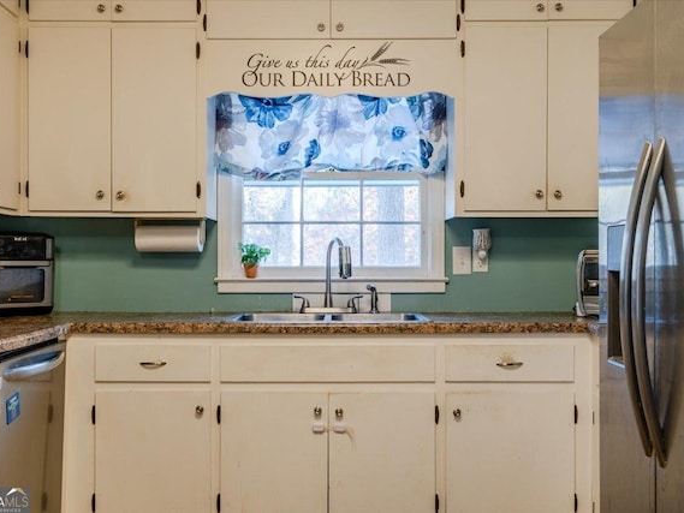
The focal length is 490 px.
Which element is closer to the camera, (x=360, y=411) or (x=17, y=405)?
(x=17, y=405)

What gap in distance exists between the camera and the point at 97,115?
2.12 metres

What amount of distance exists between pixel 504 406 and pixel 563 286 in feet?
2.83

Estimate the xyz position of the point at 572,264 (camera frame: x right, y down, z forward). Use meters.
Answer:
(1.15, 0.04, 2.46)

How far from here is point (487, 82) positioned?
2.14 m

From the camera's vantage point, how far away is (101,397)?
1.84 meters

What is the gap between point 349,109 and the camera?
2.33 m

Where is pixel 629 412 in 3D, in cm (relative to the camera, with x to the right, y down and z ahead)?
(65, 36, 113)

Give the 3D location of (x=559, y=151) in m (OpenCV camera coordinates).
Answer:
(0.94, -0.45, 2.14)

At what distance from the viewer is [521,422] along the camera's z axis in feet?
6.14

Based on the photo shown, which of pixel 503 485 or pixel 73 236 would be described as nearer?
pixel 503 485

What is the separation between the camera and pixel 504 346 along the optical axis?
1.89 meters

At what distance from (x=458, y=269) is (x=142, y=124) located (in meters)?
1.61

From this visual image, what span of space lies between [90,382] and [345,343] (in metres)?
0.97

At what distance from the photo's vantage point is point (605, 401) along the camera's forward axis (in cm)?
123

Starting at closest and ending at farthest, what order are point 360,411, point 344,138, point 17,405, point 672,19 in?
1. point 672,19
2. point 17,405
3. point 360,411
4. point 344,138

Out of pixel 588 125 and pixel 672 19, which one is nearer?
pixel 672 19

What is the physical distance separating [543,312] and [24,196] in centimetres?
244

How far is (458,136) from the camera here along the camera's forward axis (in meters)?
2.16

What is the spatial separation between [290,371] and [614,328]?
111 centimetres

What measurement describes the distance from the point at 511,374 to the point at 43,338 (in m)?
1.69

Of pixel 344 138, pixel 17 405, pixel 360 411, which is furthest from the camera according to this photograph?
pixel 344 138

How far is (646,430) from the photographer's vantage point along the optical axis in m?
1.04
